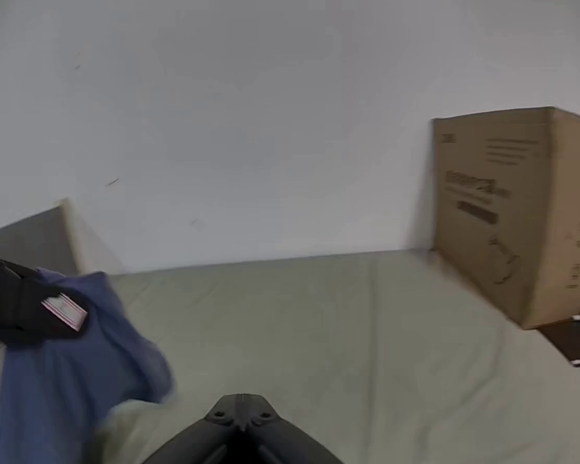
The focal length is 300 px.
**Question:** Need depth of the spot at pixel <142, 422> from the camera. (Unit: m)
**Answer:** Approximately 0.375 m.

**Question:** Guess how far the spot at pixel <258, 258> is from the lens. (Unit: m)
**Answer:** The spot at pixel <258, 258> sits about 1.134 m away.

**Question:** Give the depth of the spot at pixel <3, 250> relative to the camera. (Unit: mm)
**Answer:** Roughly 655 mm.

